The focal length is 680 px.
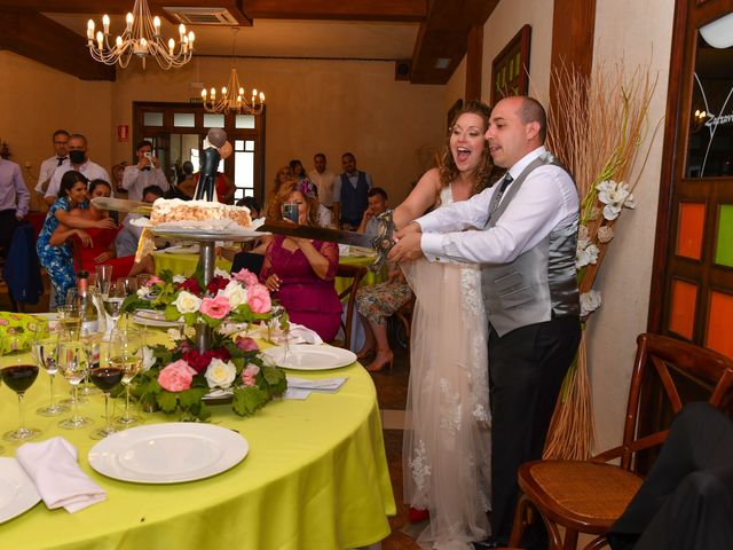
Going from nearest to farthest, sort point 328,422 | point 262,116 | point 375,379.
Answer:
point 328,422 < point 375,379 < point 262,116

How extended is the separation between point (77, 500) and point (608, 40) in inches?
119

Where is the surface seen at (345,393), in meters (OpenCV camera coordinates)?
(-0.06, 0.32, 1.80)

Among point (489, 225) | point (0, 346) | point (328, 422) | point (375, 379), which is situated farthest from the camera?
point (375, 379)

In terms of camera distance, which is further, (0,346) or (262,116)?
(262,116)

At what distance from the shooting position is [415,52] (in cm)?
974

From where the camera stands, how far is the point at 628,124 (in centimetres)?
274

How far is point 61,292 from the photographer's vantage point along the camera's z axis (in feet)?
15.5

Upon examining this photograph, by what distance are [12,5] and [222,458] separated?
8.03 m

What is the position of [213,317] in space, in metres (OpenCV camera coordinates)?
(-0.35, 0.10, 1.55)

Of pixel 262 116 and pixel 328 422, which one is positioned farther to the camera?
pixel 262 116

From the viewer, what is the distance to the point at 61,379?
5.94ft

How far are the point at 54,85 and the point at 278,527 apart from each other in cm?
1218

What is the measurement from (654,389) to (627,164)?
89 cm

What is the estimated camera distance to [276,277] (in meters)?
3.57

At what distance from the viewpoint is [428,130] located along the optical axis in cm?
1198

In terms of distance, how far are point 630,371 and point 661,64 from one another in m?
1.20

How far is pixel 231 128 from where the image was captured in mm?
11969

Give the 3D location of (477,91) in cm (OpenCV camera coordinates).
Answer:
(120, -199, 733)

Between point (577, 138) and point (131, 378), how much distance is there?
218 cm

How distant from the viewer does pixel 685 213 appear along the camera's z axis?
7.77 ft

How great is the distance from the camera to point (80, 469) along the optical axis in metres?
1.23
